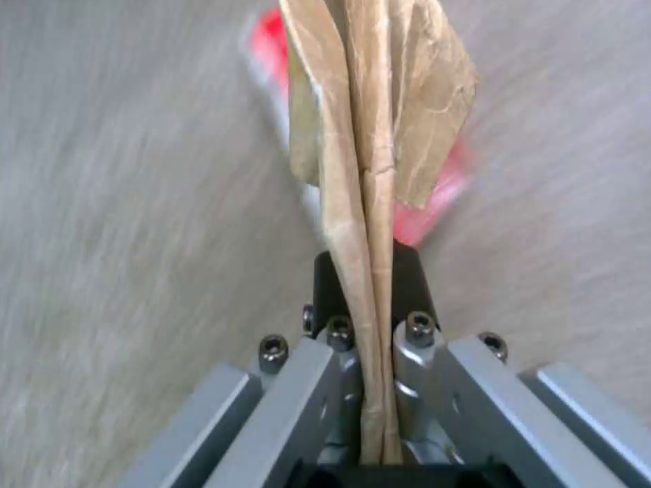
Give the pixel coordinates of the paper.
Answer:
[371,134]

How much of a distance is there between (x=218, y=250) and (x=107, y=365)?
75 millimetres

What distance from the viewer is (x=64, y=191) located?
0.211m

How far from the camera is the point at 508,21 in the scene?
0.250 m

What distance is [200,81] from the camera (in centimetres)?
23.3

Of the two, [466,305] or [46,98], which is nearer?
[466,305]

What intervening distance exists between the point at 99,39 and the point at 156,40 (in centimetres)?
4.0

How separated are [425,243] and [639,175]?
0.484 ft

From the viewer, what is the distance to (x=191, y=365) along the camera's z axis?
18.5 centimetres

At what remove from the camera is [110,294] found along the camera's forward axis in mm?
195

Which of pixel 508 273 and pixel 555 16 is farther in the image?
pixel 555 16

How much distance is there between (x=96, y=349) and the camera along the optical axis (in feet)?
0.612

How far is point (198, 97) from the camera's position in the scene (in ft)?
0.753

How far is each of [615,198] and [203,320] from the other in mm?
260

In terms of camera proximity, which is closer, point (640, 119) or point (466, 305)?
point (466, 305)

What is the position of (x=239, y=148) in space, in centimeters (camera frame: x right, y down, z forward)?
(-5.6, -4.7, 22.0)

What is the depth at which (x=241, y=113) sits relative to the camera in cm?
22.6

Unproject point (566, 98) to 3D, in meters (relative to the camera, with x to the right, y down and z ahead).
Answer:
(0.168, -0.076, 0.233)
